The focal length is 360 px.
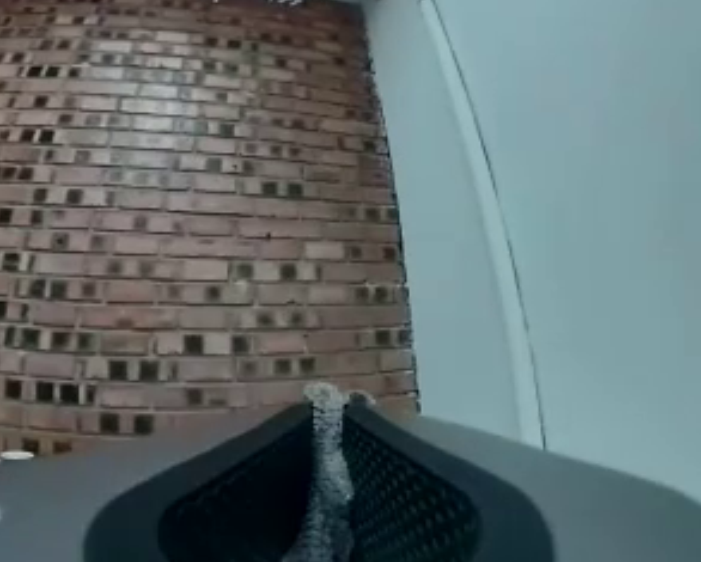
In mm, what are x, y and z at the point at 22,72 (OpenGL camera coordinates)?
(-985, 590, -730)

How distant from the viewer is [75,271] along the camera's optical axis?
2.365ft

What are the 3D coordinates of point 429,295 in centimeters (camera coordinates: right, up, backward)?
(19.6, -3.7, -89.3)

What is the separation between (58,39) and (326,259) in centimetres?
111.0

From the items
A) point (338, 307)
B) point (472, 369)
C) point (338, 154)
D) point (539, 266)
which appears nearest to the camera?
point (539, 266)

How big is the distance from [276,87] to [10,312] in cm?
95.4

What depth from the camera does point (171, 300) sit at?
0.789 m

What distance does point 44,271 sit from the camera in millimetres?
694

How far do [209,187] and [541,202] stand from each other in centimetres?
76.5

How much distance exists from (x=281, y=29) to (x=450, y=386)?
1232 millimetres

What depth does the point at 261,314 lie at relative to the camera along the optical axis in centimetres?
85.6

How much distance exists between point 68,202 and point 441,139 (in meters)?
0.940

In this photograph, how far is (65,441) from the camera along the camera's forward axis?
0.645 m

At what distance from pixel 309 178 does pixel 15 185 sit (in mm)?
796

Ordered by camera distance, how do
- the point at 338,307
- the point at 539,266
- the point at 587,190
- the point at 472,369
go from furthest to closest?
the point at 338,307 > the point at 472,369 > the point at 539,266 > the point at 587,190

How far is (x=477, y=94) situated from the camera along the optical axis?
0.687 meters

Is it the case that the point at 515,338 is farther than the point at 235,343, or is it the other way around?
the point at 235,343

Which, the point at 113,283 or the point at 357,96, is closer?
the point at 113,283

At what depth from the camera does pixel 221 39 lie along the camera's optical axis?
38.45 inches

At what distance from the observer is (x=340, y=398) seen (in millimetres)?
117

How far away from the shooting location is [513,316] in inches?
23.84

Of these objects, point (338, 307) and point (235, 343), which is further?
point (338, 307)

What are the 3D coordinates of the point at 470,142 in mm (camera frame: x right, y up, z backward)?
(249, 281, -690)
